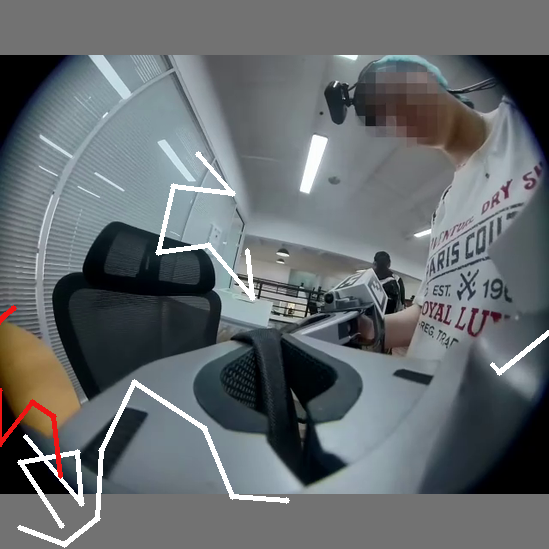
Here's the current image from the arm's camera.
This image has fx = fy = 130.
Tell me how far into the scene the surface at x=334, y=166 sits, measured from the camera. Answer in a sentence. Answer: From the look of it, the surface at x=334, y=166 is 2.05 m from the camera.
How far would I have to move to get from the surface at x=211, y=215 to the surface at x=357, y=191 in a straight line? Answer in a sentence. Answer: The distance of the surface at x=211, y=215 from the surface at x=357, y=191 is about 3.23 m.
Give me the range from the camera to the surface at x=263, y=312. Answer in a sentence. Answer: The z-distance from the camera to the surface at x=263, y=312 is 1.22 m.
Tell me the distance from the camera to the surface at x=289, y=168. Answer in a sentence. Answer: From the viewpoint of this photo, the surface at x=289, y=168 is 2.20 m away.
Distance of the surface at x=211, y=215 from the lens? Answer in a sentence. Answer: The surface at x=211, y=215 sits 1.56 m from the camera.
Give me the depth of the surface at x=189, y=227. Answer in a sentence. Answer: From the lens, the surface at x=189, y=227 is about 1.18 m away.
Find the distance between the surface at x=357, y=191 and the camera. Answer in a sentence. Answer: Relative to the camera, the surface at x=357, y=191 sits at a depth of 2.52 m.
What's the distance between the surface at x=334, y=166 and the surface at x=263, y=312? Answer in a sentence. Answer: Measured point to point, the surface at x=334, y=166 and the surface at x=263, y=312 are 3.01 m apart.
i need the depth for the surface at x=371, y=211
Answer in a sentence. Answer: The surface at x=371, y=211 appears at a camera distance of 2.98 m.
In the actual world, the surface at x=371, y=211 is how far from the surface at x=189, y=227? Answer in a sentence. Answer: Going straight from the surface at x=371, y=211 to the surface at x=189, y=227 covers 4.26 m.
